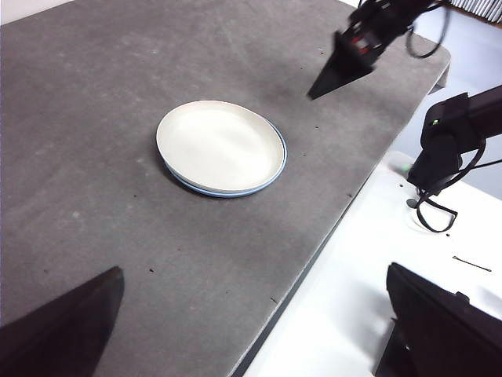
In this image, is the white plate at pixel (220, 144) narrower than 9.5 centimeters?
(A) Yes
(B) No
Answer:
B
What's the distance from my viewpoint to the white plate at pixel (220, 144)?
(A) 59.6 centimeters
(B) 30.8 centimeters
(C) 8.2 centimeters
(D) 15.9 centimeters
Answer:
A
